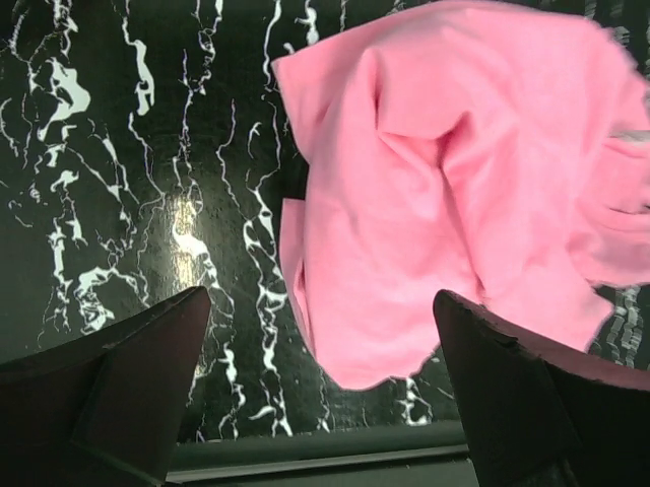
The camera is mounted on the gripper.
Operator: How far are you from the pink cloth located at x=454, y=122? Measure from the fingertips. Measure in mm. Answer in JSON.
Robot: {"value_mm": 179}
